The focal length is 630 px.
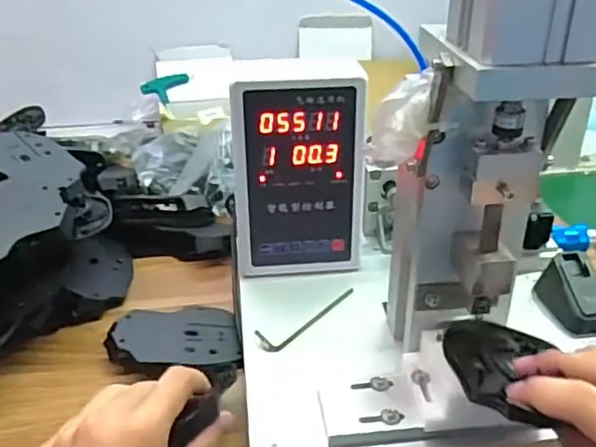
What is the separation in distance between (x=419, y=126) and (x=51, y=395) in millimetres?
345

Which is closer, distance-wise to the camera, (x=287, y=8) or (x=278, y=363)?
(x=278, y=363)

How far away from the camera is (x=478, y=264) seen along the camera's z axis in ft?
1.222

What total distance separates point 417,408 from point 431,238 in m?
0.109

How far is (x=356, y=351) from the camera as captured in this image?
46.1 cm

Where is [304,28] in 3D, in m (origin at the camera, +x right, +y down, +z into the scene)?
(0.011, -0.318, 1.030)

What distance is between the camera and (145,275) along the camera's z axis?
61.1cm

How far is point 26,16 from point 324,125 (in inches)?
25.89

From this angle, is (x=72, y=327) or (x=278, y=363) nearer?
(x=278, y=363)

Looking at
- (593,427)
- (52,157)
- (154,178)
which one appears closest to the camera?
(593,427)

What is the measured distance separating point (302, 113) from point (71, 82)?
64.8 cm

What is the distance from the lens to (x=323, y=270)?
57.6cm

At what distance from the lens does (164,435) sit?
33.6 cm

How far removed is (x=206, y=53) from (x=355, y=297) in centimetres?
61.9

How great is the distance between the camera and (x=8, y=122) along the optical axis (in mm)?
959

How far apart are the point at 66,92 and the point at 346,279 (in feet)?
2.197

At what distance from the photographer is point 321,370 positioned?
1.474 ft

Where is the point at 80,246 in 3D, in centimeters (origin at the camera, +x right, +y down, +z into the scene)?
(-21.1, 2.2, 61.3)

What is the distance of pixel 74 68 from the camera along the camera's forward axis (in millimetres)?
1008

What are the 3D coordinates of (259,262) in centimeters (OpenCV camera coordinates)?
(-3.4, 3.5, 55.7)

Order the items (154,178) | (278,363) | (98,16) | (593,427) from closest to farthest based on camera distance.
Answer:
(593,427)
(278,363)
(154,178)
(98,16)

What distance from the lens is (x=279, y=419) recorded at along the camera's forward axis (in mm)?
414

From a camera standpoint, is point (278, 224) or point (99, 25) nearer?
point (278, 224)
